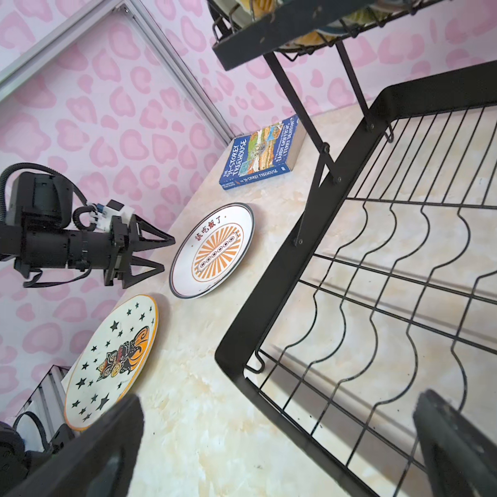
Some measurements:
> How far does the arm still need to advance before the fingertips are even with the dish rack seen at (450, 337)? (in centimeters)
Close to 11.8 centimeters.
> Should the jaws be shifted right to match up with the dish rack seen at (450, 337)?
Yes
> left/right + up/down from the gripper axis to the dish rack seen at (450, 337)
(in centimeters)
Move 15.2 centimeters to the right and 8.3 centimeters down.
